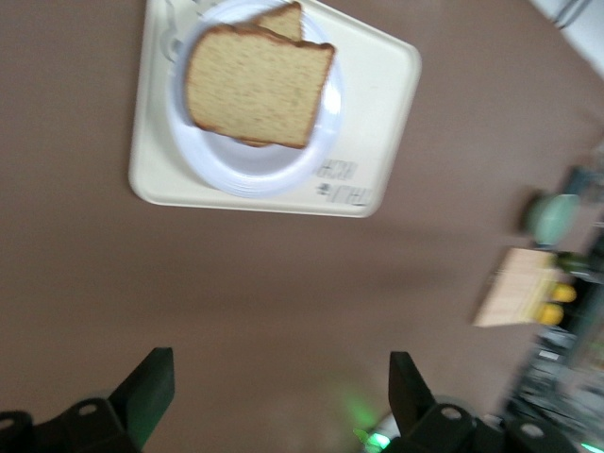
Q1. Would the plate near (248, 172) remain out ahead of the end effector after it moves 7 inches forward? Write 1 for yes and 0 for no.
A1. 1

Q2. What's the tool-frame vertical offset between the gripper's line and the plate? I need it in inches. Roughly is fine.
A2. up: 4

Q3. On which side, left or right, of the fingers is the plate?
A3. left

